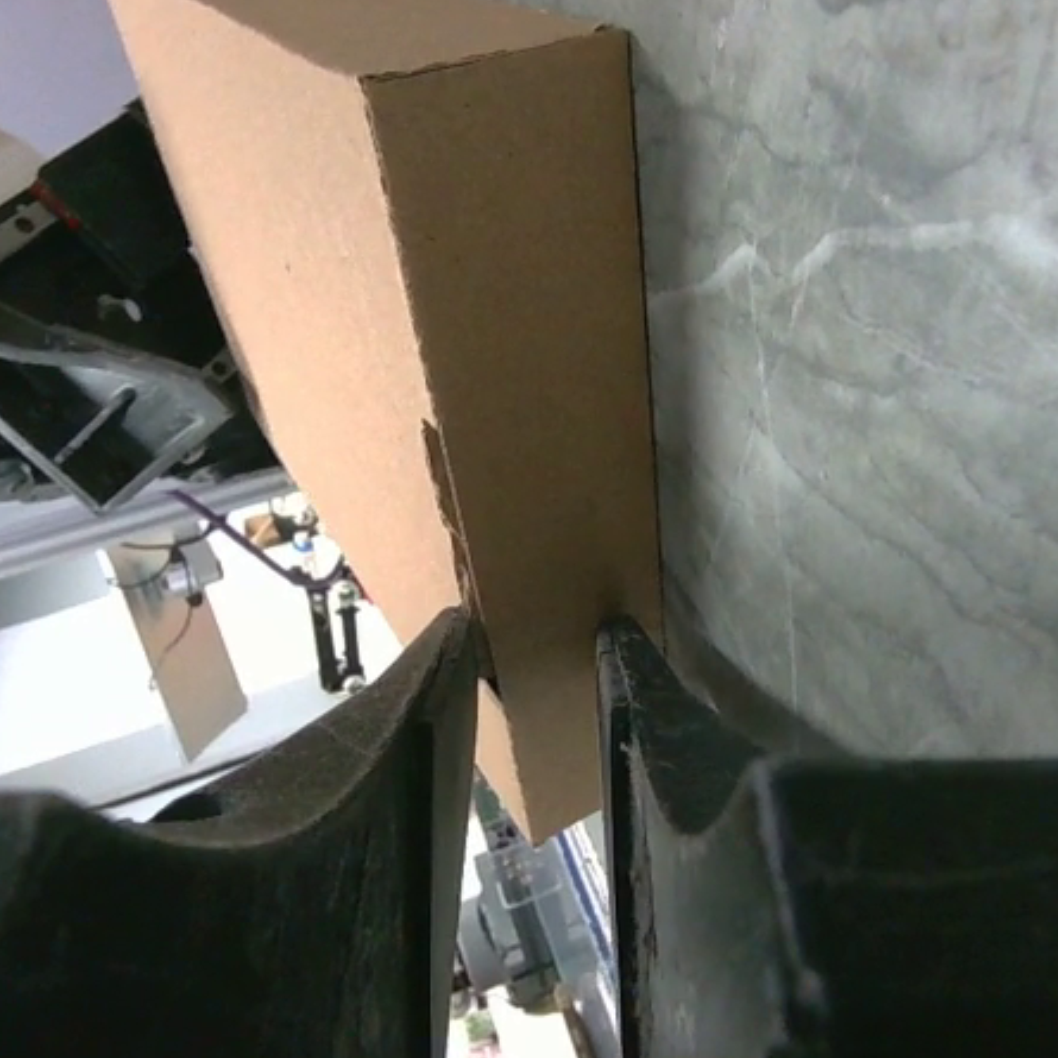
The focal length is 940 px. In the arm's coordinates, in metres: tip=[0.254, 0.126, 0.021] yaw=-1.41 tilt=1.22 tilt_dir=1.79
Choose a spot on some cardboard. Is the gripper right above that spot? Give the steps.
Cardboard: pixel (402, 167)
Going straight down, the gripper lands at: (563, 621)
Error right in the picture ≈ -0.017 m
Error up in the picture ≈ 0.074 m
Picture right, in the arm's axes = (cos(yaw), sin(yaw)) = (cos(-1.41), sin(-1.41)) = (0.160, -0.987)
Picture up, in the arm's axes = (-sin(yaw), cos(yaw)) = (0.987, 0.160)
Move = error right × picture right + error up × picture up = -0.017 × (0.160, -0.987) + 0.074 × (0.987, 0.160) = (0.070, 0.029) m
New position = tip + move = (0.254, 0.126) + (0.070, 0.029) = (0.324, 0.155) m
Distance to move = √(0.070² + 0.029²) = 0.076 m
Lined up (within 0.02 m)? 0.076 ≥ 0.02, so no
